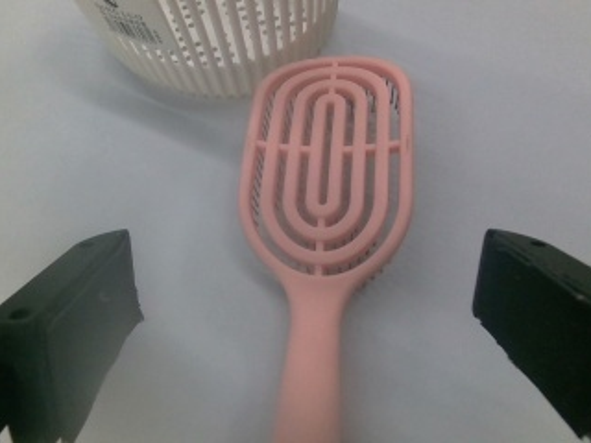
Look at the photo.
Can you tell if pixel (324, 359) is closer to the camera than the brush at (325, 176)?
Yes
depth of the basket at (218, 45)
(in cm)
18.4cm
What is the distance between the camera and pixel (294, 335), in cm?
15.8cm
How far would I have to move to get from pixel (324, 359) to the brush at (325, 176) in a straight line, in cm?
7.6cm
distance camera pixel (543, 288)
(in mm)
76mm
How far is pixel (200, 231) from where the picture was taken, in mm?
200mm
